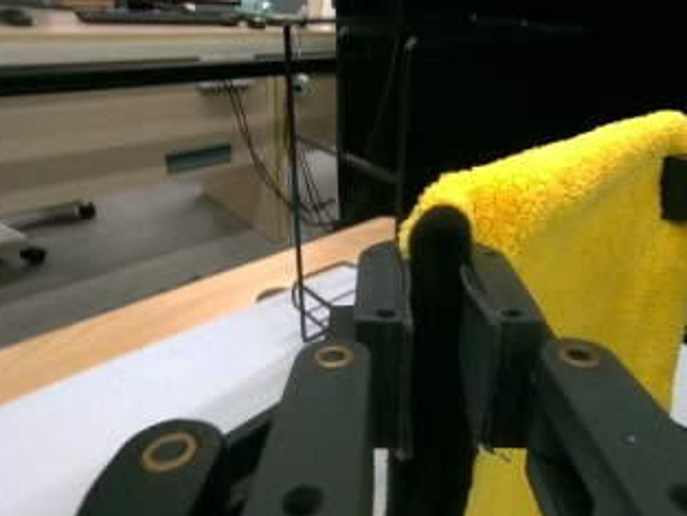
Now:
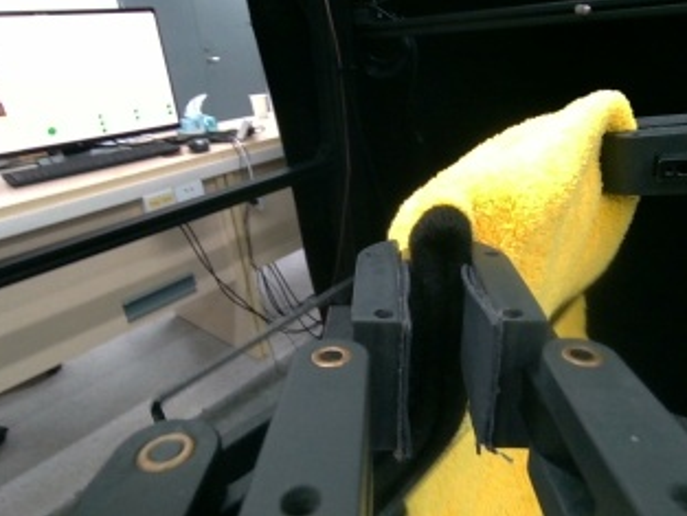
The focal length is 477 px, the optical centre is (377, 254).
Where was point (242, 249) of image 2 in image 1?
[278, 132]
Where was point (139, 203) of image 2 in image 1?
[195, 60]
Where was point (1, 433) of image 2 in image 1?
[40, 254]
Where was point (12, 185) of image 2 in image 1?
[82, 20]
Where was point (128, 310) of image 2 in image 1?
[169, 162]
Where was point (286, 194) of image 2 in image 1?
[330, 86]
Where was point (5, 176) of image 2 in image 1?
[77, 12]
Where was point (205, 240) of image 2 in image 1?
[249, 115]
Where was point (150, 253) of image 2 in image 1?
[197, 113]
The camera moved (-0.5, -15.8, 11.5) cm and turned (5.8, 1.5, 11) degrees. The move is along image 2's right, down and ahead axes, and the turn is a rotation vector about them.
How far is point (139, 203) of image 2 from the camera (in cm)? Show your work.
Same point in image 1: (195, 60)
Lens distortion: small
Corrected for the turn = (195, 60) rotated by (-5.8, -1.5, -11) degrees = (158, 150)
Parallax in y = 150 - 203 = -53 px
Pixels from centre = 150 - 254 = -104 px
Depth = (focal length * move down - pixels from centre * move ahead) / parallax = (477 * (-15.8) - (-104) * 11.5) / (-53) = (-7536.6 - (-1196)) / (-53) = -6340.6 / (-53) = 119.6 cm
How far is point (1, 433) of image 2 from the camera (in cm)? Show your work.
Same point in image 1: (40, 254)
Lens distortion: small
Corrected for the turn = (40, 254) rotated by (-5.8, -1.5, -11) degrees = (28, 370)
Parallax in y = 370 - 433 = -63 px
Pixels from centre = 370 - 254 = 116 px
Depth = (focal length * move down - pixels from centre * move ahead) / parallax = (477 * (-15.8) - 116 * 11.5) / (-63) = (-7536.6 - 1334) / (-63) = -8870.6 / (-63) = 140.8 cm
